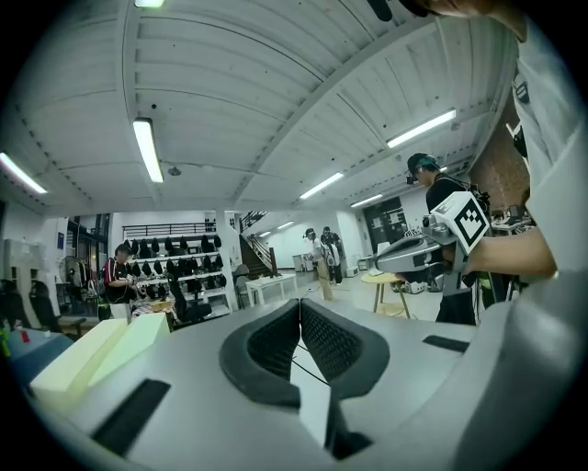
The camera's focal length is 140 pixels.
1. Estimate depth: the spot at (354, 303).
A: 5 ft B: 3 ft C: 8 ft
C
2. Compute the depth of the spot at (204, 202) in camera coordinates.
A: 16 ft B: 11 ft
B
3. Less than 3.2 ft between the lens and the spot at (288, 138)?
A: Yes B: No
B
